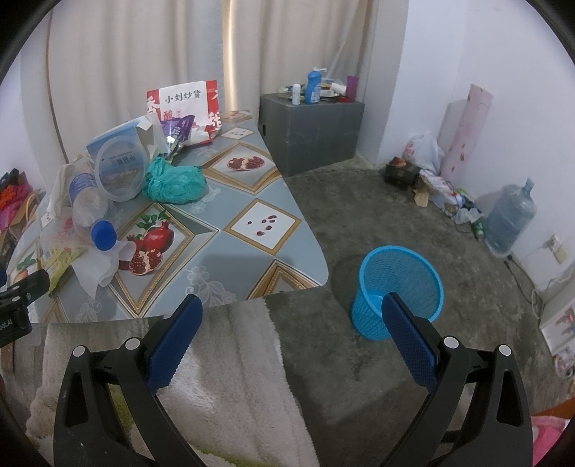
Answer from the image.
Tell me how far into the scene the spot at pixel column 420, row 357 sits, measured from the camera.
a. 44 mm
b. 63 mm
b.
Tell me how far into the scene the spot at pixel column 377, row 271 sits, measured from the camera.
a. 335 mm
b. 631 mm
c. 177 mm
b.
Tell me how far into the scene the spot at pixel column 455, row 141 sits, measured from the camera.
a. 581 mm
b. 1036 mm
b.
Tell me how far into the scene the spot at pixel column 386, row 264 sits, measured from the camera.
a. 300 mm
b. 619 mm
b.
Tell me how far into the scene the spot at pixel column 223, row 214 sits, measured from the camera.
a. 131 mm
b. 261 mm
b.
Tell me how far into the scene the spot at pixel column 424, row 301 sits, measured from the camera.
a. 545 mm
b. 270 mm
a.
